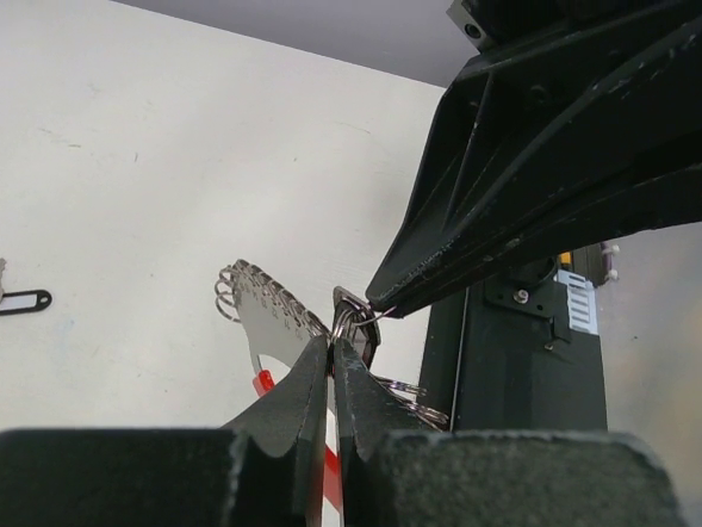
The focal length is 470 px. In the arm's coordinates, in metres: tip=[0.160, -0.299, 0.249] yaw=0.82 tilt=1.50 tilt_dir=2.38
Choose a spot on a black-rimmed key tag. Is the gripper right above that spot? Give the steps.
Black-rimmed key tag: pixel (31, 301)
Spot straight below the gripper: (293, 499)
Gap right in the picture: about -0.233 m
Gap up in the picture: about 0.152 m
Picture right, in the arm's axes = (cos(yaw), sin(yaw)) = (cos(0.82), sin(0.82)) = (0.682, 0.731)
Picture up, in the arm's axes = (-sin(yaw), cos(yaw)) = (-0.731, 0.682)
Move = gap right * picture right + gap up * picture up = -0.233 * (0.682, 0.731) + 0.152 * (-0.731, 0.682) = (-0.270, -0.067) m
New position = tip + move = (0.160, -0.299) + (-0.270, -0.067) = (-0.110, -0.366) m
Distance to move = sqrt((-0.270)^2 + (-0.067)^2) = 0.278 m
Lined up (within 0.02 m)? 0.278 >= 0.02, so no
